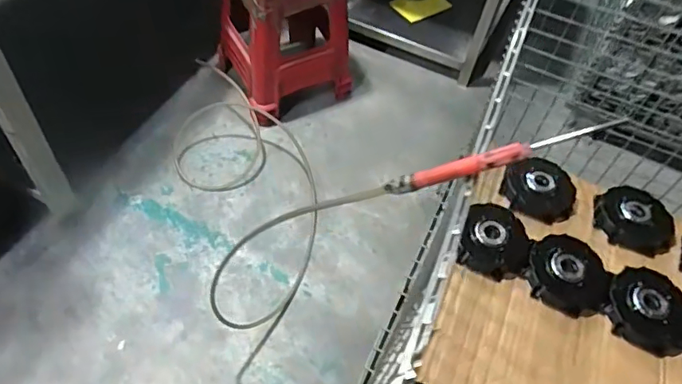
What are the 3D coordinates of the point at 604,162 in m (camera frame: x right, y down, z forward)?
(0.697, -0.082, 1.436)

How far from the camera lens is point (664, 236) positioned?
134.8 centimetres

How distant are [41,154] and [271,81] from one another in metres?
0.66

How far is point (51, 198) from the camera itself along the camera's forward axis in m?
1.36

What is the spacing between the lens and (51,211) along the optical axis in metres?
1.39

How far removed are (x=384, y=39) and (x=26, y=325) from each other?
4.653ft

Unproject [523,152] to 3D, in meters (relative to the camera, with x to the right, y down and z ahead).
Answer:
(0.180, -0.040, 0.530)

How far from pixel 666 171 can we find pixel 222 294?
1.19m

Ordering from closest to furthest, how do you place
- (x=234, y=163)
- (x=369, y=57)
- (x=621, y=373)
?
1. (x=621, y=373)
2. (x=234, y=163)
3. (x=369, y=57)

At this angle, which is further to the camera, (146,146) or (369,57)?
(369,57)

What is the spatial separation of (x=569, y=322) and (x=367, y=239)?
0.60 meters

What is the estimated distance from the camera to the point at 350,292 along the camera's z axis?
1.44 meters

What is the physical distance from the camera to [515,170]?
1413 millimetres

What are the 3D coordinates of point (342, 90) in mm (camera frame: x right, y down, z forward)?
(2, -349, 1791)

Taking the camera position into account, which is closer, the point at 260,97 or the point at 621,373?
the point at 621,373

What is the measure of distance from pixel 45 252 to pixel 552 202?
1327mm

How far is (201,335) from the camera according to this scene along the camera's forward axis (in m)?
1.32

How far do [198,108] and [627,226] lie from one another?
4.026ft

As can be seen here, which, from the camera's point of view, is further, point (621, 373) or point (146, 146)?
point (146, 146)

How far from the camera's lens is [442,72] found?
6.305 ft

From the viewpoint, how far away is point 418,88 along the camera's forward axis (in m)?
1.82

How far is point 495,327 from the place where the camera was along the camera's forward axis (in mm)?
1222

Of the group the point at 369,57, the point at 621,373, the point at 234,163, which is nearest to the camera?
the point at 621,373
